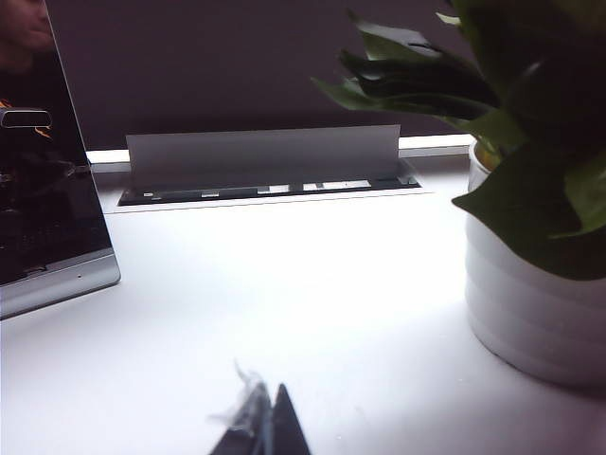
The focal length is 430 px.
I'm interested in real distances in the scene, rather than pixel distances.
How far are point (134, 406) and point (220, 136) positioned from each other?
369 millimetres

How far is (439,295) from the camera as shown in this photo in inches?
14.31

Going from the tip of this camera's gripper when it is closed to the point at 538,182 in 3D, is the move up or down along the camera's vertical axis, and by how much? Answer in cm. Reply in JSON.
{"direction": "up", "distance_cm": 5.6}

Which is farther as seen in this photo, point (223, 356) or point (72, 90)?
point (72, 90)

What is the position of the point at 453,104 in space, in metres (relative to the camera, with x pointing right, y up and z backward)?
(0.062, 0.054, -0.190)

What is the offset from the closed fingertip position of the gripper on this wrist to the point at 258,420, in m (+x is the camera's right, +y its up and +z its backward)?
(-0.001, 0.001, 0.012)

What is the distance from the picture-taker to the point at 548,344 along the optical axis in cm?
26.6

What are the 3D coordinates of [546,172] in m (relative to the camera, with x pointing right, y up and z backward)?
(0.091, 0.021, -0.167)

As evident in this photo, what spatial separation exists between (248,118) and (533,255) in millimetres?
474

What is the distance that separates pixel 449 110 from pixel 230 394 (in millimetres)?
212

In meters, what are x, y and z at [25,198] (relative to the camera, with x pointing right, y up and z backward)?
(-0.212, 0.022, -0.321)

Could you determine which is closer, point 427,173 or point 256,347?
point 256,347

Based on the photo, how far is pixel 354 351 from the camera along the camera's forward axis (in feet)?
1.013

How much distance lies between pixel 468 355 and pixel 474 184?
122 millimetres

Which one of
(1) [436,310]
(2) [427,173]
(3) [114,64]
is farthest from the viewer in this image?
(2) [427,173]

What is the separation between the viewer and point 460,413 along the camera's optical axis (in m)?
0.265

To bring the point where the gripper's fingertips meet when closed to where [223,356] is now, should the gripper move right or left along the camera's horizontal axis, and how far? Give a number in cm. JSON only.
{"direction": "left", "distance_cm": 5.2}

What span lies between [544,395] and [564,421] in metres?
0.019

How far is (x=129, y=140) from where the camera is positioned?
21.51 inches

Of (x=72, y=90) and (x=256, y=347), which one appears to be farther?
(x=72, y=90)

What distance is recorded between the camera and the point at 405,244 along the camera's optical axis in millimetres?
435

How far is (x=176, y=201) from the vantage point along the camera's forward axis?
0.518 m

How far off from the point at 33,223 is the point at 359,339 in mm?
261

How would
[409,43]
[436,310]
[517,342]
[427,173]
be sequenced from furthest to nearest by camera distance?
[427,173], [436,310], [517,342], [409,43]

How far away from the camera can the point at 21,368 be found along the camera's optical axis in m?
0.293

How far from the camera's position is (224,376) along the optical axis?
11.35 inches

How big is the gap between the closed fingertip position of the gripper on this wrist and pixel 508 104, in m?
0.128
